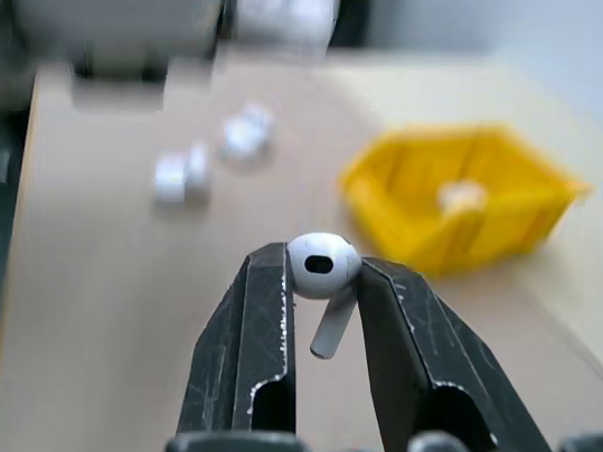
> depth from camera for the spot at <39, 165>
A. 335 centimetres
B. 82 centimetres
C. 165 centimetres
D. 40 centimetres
D. 40 centimetres
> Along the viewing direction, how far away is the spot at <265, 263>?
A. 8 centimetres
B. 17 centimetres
A. 8 centimetres
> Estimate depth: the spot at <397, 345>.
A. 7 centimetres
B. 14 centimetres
A. 7 centimetres
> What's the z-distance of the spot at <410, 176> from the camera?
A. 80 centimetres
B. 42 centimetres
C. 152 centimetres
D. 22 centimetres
B. 42 centimetres
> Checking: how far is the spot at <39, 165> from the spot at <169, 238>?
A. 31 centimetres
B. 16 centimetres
B. 16 centimetres
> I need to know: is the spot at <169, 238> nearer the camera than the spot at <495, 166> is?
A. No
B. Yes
B. Yes
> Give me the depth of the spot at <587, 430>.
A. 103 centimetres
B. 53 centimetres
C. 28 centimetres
C. 28 centimetres
